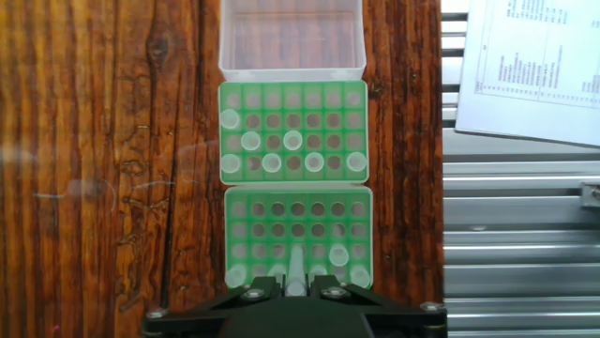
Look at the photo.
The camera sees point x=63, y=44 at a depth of 47.3 cm.
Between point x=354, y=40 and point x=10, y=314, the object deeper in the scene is point x=10, y=314.
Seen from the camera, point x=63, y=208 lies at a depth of 48.1 cm.
